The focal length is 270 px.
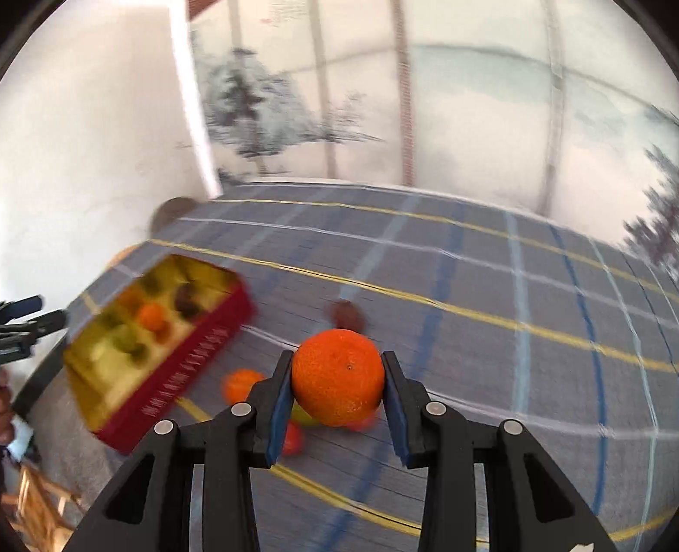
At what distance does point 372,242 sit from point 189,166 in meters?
1.799

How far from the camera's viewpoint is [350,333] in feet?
0.355

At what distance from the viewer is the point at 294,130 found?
121.8cm

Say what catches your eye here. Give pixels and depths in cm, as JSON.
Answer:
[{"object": "bright orange mandarin", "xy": [338, 377], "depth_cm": 9.3}]

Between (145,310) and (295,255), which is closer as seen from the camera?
(145,310)

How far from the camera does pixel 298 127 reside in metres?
1.193

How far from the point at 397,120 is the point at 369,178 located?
0.305 m

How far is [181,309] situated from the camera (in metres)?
0.300

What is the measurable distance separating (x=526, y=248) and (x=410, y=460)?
16.59 inches

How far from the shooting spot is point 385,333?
0.256 m

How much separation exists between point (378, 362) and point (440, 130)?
0.870 m

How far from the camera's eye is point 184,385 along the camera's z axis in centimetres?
21.2

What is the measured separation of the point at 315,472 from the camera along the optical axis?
6.01 inches

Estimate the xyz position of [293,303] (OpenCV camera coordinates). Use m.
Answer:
(-0.053, 0.032, 0.305)

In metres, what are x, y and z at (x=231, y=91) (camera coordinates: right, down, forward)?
(-0.633, -1.100, 1.203)

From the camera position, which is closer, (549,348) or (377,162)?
(549,348)

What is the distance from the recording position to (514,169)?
0.668 m

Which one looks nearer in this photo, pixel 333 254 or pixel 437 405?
pixel 437 405
